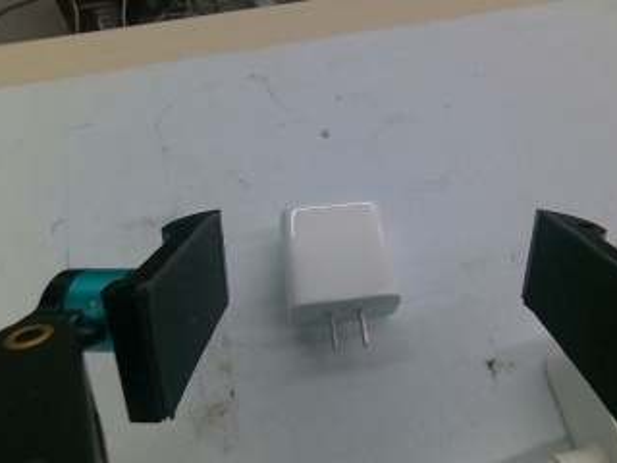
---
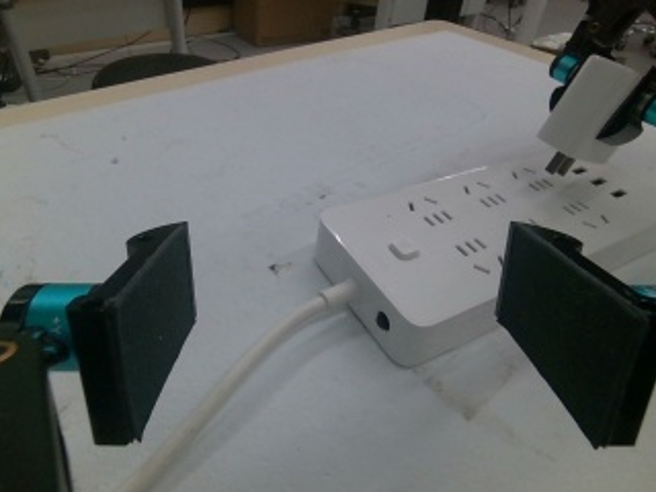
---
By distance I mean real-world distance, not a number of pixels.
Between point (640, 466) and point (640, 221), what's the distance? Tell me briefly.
Around 13.9 cm, point to point.

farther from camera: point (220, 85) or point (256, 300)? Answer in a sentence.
Point (220, 85), it's more distant.

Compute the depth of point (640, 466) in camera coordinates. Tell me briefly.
18.1 cm or so.

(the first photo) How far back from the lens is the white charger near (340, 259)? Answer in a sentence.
It's about 17.4 cm away.

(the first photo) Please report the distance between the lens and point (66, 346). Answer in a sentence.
Point (66, 346) sits about 6.4 cm away.

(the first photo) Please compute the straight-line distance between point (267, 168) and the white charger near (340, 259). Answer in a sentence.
I'd say 8.6 cm.

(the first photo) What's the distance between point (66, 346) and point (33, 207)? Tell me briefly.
Straight line: 19.3 cm.

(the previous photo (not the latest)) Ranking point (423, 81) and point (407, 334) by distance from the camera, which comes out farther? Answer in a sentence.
Point (423, 81), it's more distant.

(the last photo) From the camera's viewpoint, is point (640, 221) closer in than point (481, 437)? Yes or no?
No.

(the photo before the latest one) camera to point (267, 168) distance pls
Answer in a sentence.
The depth is 23.7 cm.

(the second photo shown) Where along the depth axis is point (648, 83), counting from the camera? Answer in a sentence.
It's about 22.8 cm away.

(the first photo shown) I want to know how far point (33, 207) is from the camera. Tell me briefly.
Approximately 22.3 cm.

